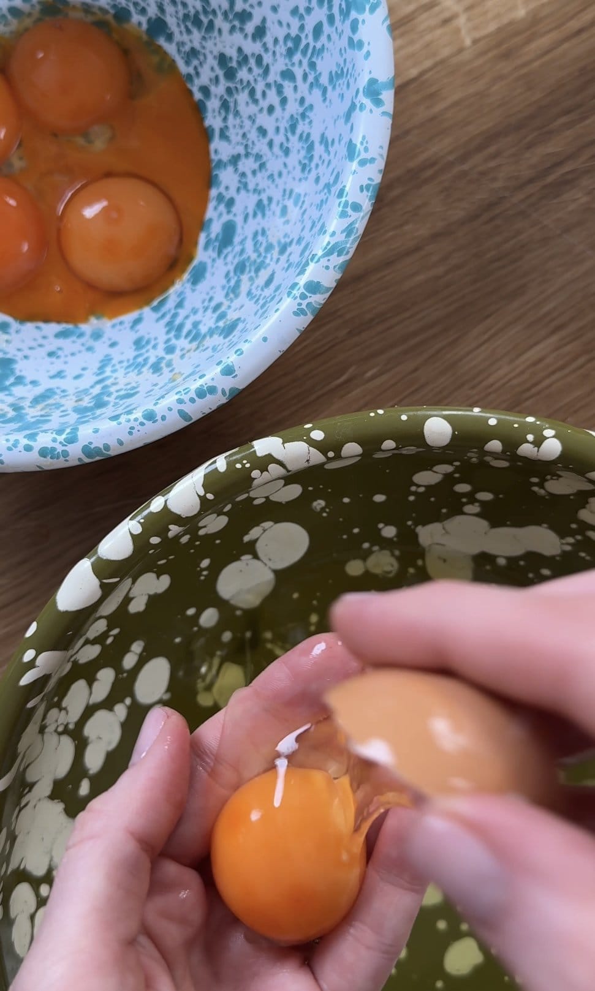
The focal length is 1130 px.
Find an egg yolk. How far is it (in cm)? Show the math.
Position in the image: (288, 854)
Endpoints: (285, 944), (293, 767)
Size in the image = √((293 − 285)² + (944 − 767)²) = 177 px
Actual size ≈ 4.3 cm
Depth = focal length × actual size ÷ size in the image = 1130 × 4.3 ÷ 177 = 27.5 cm
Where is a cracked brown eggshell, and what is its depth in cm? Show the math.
Position in the image: (444, 735)
Endpoints: (327, 694), (556, 775)
Size in the image = √((556 − 327)² + (775 − 694)²) = 243 px
Actual size ≈ 4.1 cm
Depth = focal length × actual size ÷ size in the image = 1130 × 4.1 ÷ 243 = 19.1 cm
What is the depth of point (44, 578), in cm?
32.0
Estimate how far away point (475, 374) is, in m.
0.320
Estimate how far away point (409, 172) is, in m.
0.317
